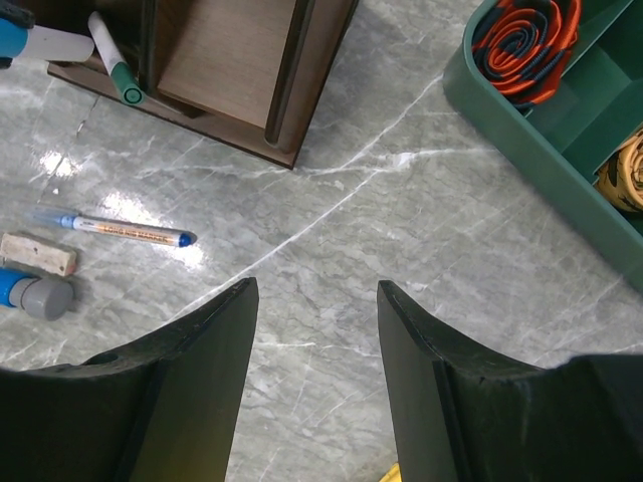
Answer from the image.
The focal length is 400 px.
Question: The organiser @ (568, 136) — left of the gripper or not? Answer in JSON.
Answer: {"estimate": false}

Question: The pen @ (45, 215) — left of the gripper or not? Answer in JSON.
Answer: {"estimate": true}

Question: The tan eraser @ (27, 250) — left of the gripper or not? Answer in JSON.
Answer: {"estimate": true}

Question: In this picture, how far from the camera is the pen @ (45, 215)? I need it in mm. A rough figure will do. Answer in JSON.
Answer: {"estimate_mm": 315}

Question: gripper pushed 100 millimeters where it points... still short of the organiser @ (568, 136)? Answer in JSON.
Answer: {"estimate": true}

